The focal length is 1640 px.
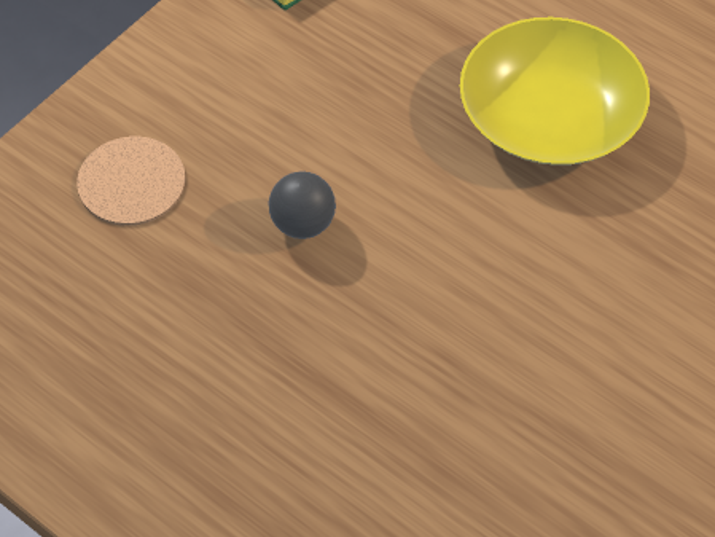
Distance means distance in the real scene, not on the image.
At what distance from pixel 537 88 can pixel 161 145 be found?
343 millimetres

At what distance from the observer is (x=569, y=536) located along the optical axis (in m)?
1.24

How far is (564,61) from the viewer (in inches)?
58.68

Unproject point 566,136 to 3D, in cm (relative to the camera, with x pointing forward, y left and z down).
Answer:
(145.0, -18.5, -11.7)

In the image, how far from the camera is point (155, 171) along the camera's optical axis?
1.43m

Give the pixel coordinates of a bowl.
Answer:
(554, 90)

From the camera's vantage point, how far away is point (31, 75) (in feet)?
7.57

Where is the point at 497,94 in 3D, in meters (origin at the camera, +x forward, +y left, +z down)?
(1.473, -0.126, -0.156)

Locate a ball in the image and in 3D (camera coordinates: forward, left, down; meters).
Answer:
(301,204), at (1.350, 0.046, -0.053)

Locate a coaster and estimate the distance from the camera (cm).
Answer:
(131, 180), 142.2 cm

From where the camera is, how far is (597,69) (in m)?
1.48

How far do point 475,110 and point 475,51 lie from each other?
0.191ft

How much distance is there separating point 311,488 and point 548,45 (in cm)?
48.4

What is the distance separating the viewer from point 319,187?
4.457 feet

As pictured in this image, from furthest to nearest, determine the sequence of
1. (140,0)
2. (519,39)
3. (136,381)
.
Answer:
(140,0)
(519,39)
(136,381)

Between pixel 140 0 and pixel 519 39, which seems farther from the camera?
pixel 140 0

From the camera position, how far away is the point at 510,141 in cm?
144.1

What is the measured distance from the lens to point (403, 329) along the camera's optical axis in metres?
1.34

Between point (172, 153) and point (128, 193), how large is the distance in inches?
2.22
